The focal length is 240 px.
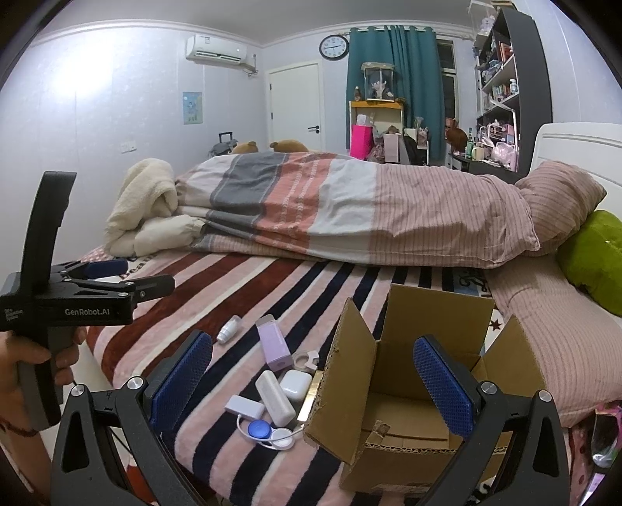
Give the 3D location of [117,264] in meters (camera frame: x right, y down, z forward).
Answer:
(-0.224, -0.002, 0.213)

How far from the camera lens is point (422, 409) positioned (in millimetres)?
263

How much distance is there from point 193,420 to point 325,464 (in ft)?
0.628

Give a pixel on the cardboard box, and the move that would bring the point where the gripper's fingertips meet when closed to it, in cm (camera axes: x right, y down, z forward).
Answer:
(408, 374), offset (12.5, 10.2, 13.7)

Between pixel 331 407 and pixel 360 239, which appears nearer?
pixel 331 407

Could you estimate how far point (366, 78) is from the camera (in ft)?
6.914

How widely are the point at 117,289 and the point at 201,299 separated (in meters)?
0.394

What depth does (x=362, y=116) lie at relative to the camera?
2265 millimetres

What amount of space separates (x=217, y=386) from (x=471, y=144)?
187.2 centimetres

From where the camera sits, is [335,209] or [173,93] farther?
[173,93]

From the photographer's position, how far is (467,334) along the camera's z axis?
0.739 feet

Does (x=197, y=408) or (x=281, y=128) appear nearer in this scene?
(x=197, y=408)

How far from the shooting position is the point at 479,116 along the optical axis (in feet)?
5.599

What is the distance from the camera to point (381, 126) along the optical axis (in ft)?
7.893

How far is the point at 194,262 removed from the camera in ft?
2.145

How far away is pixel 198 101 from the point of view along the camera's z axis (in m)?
2.054

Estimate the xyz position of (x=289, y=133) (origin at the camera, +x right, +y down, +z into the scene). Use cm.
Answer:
(-30.0, -190.5, 309.2)

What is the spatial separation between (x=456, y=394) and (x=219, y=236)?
73.3cm
